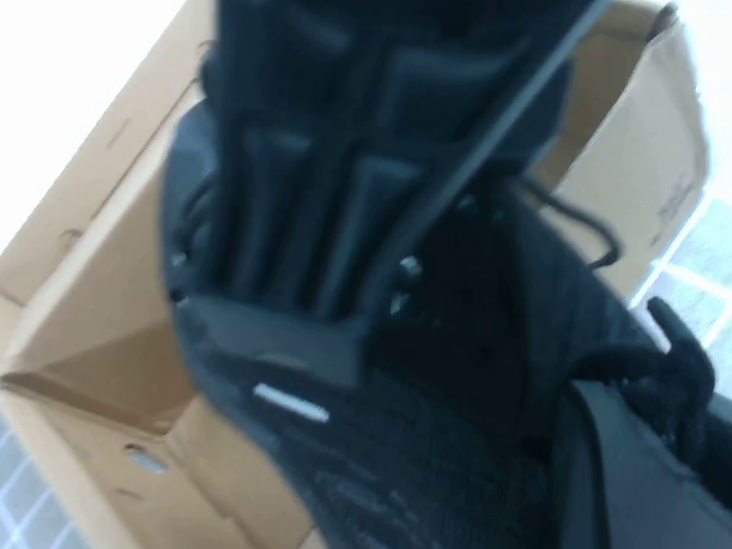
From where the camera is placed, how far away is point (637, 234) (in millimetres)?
350

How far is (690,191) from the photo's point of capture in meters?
0.372

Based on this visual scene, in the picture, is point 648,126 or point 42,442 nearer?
point 648,126

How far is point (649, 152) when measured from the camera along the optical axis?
319 millimetres

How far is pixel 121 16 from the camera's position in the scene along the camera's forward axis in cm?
57.1

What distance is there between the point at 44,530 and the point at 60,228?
23.3cm

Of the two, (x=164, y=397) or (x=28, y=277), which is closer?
(x=164, y=397)

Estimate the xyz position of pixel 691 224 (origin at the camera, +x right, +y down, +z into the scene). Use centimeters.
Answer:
(16.7, -2.5, 37.9)

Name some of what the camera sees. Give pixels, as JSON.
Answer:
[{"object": "black knit shoe", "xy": [434, 471]}]

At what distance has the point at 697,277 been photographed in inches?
14.39

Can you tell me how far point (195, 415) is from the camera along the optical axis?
484mm

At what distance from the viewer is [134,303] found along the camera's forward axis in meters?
0.429

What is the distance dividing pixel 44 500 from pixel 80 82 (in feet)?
1.045

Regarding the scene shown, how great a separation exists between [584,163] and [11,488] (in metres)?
0.493

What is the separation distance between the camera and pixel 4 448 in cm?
58.1

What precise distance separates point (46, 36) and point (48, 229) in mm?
148

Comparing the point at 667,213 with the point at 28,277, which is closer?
the point at 667,213

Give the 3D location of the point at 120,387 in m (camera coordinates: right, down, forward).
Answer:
(-0.152, 0.070, 0.449)
